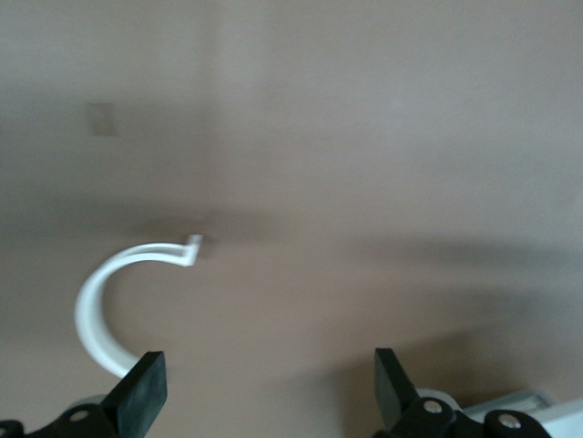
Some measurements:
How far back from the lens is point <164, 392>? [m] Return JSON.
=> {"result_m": 0.151}
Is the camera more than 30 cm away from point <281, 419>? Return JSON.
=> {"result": true}
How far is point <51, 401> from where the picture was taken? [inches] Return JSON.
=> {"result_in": 16.1}
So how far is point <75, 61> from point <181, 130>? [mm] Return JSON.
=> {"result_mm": 103}
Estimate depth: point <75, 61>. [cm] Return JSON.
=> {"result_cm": 30.2}
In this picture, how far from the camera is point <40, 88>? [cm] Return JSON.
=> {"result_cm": 30.6}
